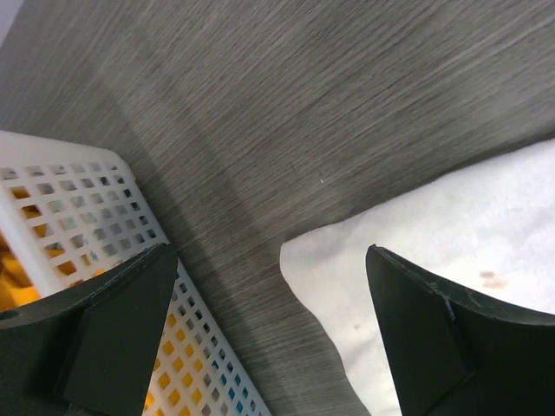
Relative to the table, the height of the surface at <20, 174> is 86 millimeters.
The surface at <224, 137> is 0 millimeters above the table.
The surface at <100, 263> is 73 millimeters above the table.
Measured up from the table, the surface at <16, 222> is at 103 millimeters.
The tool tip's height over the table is 56 millimeters.
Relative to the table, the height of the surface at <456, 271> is 0 millimeters.
